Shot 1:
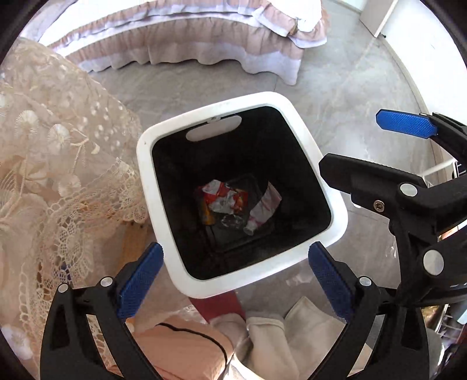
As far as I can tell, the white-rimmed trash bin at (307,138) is nineteen centimetres from the camera.
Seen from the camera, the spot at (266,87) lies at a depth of fifty-six centimetres.
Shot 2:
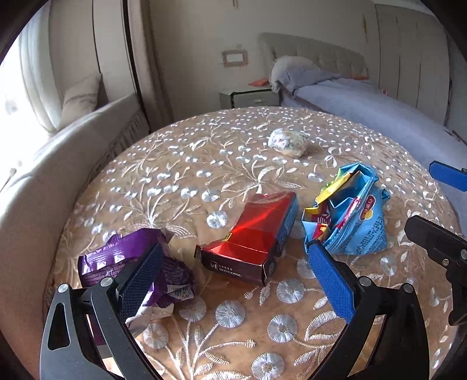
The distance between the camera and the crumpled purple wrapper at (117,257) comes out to ten centimetres.
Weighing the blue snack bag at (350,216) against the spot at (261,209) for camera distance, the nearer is the blue snack bag at (350,216).
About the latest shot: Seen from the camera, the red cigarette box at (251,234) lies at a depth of thirteen centimetres.
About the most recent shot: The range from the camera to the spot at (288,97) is one hundred thirty-four centimetres.
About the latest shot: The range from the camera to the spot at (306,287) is thirteen centimetres.
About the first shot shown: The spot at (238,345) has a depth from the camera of twenty-five centimetres.
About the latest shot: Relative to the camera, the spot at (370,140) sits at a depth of thirty-two centimetres.
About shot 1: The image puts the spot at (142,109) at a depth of fifty-four centimetres.
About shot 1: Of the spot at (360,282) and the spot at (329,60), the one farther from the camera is the spot at (329,60).
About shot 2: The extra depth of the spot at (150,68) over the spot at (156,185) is sixty-seven centimetres.
